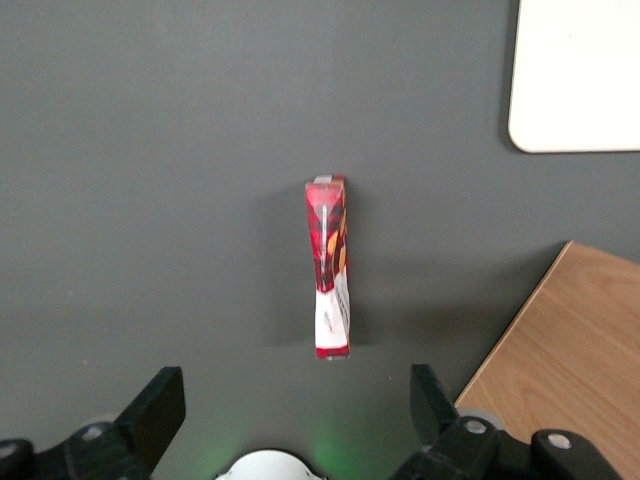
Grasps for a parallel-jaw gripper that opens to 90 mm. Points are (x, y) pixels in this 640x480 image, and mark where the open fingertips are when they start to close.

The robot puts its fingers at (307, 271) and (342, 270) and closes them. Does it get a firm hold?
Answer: Yes

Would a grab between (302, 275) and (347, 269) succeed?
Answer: Yes

